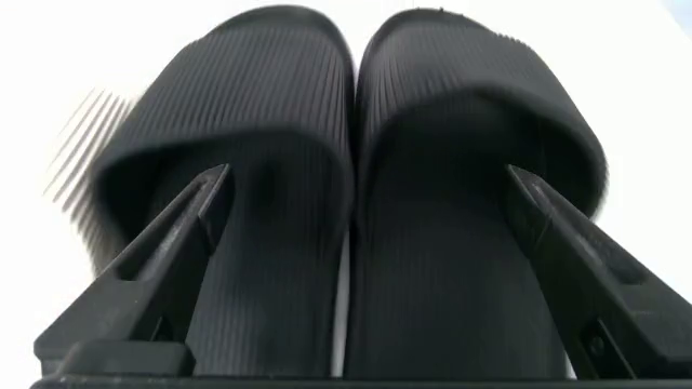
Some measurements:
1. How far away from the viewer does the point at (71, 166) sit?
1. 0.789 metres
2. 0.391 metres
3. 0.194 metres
3
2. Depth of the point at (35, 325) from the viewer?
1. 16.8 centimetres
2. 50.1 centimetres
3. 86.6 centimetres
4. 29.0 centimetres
1
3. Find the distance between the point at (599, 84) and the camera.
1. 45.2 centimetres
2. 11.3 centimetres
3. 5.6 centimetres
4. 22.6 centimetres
4
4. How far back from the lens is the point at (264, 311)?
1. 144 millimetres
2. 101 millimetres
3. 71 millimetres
1
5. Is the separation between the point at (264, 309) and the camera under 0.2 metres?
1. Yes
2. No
1
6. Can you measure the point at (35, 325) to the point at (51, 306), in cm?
1.0 centimetres
